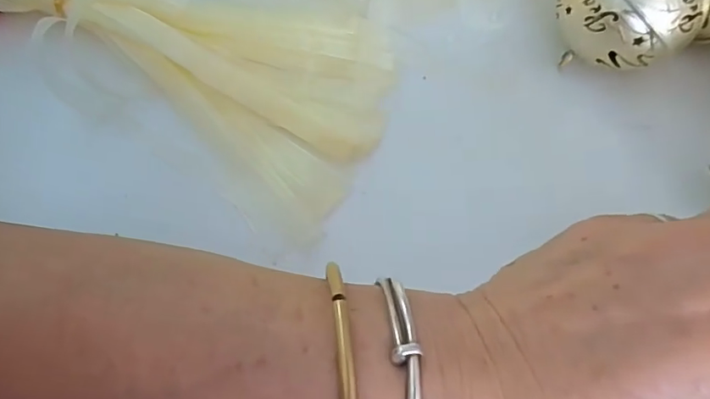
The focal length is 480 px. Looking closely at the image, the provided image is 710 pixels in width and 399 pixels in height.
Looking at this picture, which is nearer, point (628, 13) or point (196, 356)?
point (196, 356)

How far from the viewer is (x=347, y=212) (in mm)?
209

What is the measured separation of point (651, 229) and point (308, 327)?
9.7 centimetres

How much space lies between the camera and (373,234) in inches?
8.27

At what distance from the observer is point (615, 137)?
234 mm

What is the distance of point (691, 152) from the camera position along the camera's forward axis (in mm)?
231

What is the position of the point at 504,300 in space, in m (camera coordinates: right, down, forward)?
(0.041, 0.028, 0.148)

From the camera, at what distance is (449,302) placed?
0.154 meters

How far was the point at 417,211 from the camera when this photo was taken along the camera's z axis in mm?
219

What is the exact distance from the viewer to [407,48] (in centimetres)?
23.3

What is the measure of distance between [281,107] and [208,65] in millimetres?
41

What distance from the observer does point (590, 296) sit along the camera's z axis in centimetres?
13.9

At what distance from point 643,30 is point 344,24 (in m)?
0.126

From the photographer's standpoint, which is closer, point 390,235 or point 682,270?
point 682,270

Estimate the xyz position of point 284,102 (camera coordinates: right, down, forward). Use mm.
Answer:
(-34, -46, 223)

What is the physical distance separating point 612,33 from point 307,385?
0.189 meters

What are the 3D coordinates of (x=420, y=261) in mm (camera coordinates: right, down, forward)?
(26, 26, 212)

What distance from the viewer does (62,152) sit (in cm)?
21.1

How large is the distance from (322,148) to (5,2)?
0.187 m

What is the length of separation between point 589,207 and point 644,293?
0.304ft

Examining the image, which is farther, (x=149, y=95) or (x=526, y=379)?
(x=149, y=95)
